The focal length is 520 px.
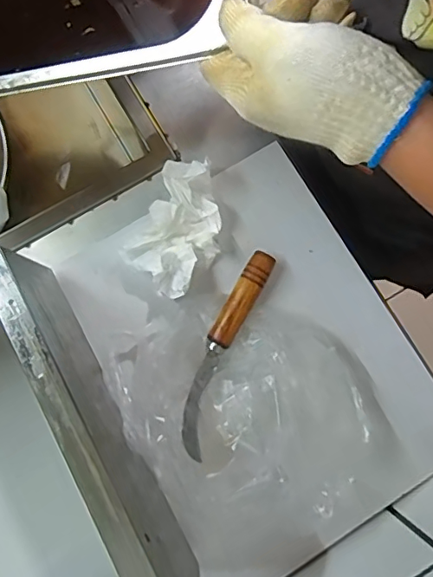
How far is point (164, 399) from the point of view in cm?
49.4

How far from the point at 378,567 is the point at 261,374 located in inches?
6.93

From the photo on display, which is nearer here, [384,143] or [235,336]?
[384,143]

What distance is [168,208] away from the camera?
18.80 inches

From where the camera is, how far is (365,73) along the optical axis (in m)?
0.277

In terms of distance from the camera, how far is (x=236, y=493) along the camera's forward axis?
44.2 cm

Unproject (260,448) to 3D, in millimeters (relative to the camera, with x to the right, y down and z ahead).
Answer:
(35, 131, 459)

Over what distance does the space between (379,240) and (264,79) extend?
0.385 metres

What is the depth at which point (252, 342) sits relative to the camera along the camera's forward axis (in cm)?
49.7

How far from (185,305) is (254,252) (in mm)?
85

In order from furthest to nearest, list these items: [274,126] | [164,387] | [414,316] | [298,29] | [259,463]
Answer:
[414,316]
[164,387]
[259,463]
[274,126]
[298,29]

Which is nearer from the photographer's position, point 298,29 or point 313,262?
point 298,29

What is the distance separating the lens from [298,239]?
53.8cm

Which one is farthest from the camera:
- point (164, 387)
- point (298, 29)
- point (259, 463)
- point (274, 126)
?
point (164, 387)

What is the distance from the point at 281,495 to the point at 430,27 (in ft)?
1.178

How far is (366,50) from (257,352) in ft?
0.938

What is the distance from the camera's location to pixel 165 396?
1.628ft

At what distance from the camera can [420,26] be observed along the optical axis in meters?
0.287

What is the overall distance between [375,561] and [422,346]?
146.8cm

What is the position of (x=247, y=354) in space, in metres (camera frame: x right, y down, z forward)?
(0.027, 0.059, 0.492)

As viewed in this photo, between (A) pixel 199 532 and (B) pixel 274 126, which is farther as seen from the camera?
(A) pixel 199 532

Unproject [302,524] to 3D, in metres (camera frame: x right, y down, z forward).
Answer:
(0.070, 0.194, 0.469)

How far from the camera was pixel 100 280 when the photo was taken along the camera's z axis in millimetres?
508
